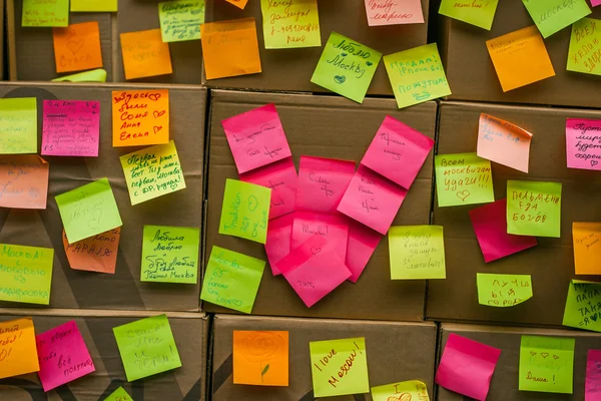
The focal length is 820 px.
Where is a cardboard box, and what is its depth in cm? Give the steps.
Location: (333, 142)
Edge pixels: (282, 94), (375, 319)
Size in the image = sqrt((375 - 282)^2 + (319 - 94)^2) = 243 px
Physical size: about 33.4 cm
Distance from the camera = focal length * physical size / size in the image = 820 * 33.4 / 243 = 112.7 cm
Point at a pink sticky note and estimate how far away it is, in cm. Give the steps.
Location: (62, 356)
Edge pixels: (57, 386), (67, 322)
Size in the image = sqrt((67 - 57)^2 + (386 - 322)^2) = 65 px
Physical size: about 8.9 cm
Distance from the camera = focal length * physical size / size in the image = 820 * 8.9 / 65 = 112.3 cm
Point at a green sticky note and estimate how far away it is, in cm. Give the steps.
Location: (346, 67)
Edge pixels: (325, 47), (368, 87)
Size in the image = sqrt((368 - 325)^2 + (87 - 47)^2) = 59 px
Physical size: about 8.1 cm
Distance from the camera = focal length * physical size / size in the image = 820 * 8.1 / 59 = 112.6 cm
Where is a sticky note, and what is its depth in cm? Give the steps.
Location: (398, 151)
Edge pixels: (395, 181), (400, 121)
Size in the image = sqrt((400 - 395)^2 + (181 - 121)^2) = 60 px
Physical size: about 8.3 cm
Distance from the camera = focal length * physical size / size in the image = 820 * 8.3 / 60 = 113.4 cm
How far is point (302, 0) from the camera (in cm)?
112.2
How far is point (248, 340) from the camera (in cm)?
112.6
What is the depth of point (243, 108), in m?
1.121
